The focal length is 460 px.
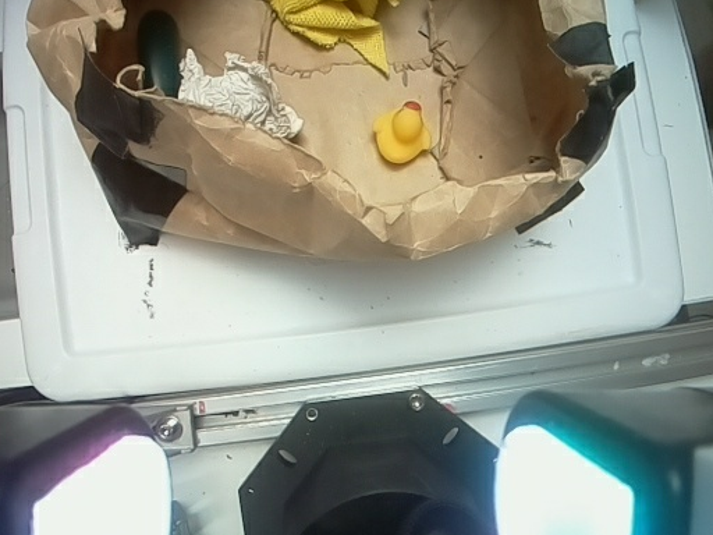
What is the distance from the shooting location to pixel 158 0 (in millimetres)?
282

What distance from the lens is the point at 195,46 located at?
28.4 centimetres

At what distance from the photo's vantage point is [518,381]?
0.283 metres

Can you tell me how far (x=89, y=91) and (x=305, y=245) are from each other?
0.102 metres

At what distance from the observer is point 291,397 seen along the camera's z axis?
274 mm

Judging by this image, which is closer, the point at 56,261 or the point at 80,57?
the point at 80,57

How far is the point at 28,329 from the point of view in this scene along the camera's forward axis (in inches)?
10.60

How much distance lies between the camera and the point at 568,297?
0.288m

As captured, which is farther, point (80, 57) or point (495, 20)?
point (495, 20)

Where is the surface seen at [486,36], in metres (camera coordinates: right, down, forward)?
(0.083, -0.145, 0.292)

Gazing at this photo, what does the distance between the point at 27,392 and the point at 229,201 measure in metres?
0.233

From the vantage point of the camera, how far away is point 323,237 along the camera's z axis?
0.601ft

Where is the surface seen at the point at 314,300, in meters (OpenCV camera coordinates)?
(-0.026, 0.020, 0.279)

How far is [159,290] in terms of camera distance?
0.903 feet

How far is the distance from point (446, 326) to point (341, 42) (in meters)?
0.191

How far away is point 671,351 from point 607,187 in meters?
0.110

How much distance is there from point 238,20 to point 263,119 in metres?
0.092

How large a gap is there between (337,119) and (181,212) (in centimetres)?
11.7

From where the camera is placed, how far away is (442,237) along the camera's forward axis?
17.4 cm

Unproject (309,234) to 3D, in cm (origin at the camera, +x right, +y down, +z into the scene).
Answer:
(-1.9, -1.3, 18.6)
